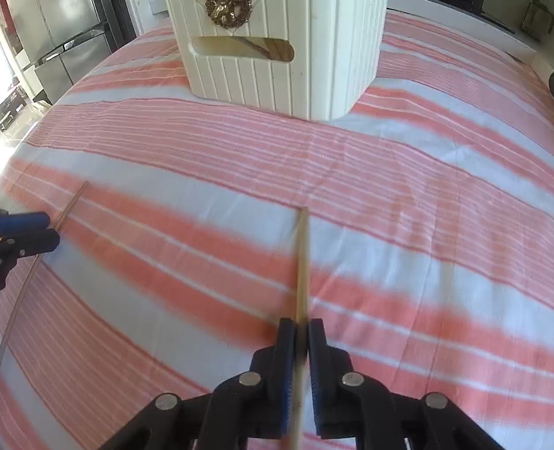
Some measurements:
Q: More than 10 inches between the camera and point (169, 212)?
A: no
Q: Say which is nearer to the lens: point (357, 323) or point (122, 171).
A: point (357, 323)
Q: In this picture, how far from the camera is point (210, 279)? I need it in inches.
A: 5.4
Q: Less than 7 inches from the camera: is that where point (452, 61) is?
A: no
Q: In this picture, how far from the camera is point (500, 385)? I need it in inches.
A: 3.4
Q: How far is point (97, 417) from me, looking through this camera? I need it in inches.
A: 3.9
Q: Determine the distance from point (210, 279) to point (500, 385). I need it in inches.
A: 6.8
